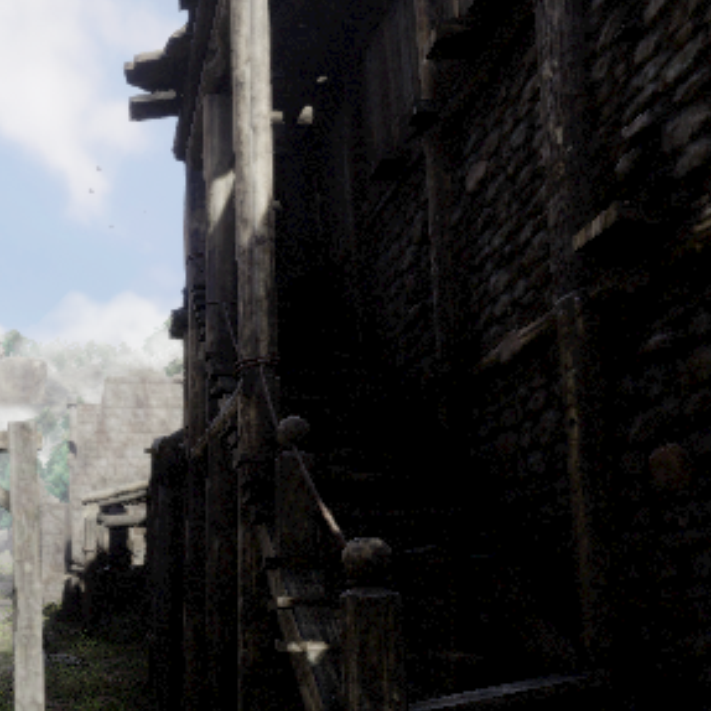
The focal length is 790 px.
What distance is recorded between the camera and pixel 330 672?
17.1ft

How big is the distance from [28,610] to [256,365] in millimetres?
3387

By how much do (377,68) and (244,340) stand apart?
5.10 meters

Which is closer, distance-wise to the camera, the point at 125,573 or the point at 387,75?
the point at 387,75

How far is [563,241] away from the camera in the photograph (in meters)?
6.66

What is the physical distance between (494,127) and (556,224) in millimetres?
2046

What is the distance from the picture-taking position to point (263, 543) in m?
7.03

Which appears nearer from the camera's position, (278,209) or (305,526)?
(305,526)

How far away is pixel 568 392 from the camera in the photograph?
632cm

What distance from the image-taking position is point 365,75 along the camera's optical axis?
1220 cm

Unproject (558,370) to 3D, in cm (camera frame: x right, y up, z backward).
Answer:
(157, -19, -680)

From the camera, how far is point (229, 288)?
10908 millimetres

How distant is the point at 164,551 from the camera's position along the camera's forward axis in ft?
47.6

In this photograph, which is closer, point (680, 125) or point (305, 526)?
point (680, 125)

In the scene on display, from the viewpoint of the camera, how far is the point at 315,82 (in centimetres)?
1294

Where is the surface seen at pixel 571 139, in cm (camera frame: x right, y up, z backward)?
(156, 155, -683)

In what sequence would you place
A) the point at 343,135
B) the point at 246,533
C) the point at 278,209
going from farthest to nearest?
the point at 278,209, the point at 343,135, the point at 246,533

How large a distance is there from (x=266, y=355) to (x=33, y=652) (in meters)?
3.82

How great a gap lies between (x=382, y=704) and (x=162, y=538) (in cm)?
1105

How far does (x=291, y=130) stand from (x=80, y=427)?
32.3 m

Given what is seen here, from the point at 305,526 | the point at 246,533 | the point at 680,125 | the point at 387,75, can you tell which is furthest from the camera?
the point at 387,75

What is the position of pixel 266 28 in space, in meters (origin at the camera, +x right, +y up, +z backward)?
(-1.08, 3.53, -9.62)

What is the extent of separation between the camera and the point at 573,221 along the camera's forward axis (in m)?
6.63
